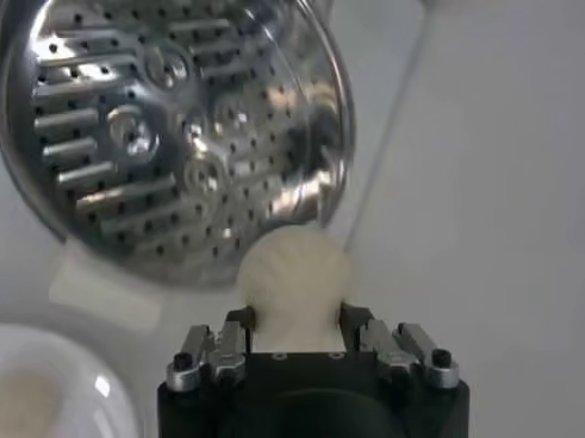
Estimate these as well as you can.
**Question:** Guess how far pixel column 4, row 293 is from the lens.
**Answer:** 40.4 centimeters

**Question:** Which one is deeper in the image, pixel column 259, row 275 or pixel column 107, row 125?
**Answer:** pixel column 107, row 125

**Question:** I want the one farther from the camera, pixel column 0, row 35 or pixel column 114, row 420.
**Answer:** pixel column 114, row 420

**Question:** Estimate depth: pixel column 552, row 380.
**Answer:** 42.5 centimeters

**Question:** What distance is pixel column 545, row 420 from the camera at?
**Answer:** 41.2 centimeters

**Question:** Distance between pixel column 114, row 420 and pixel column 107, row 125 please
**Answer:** 33.0 centimeters

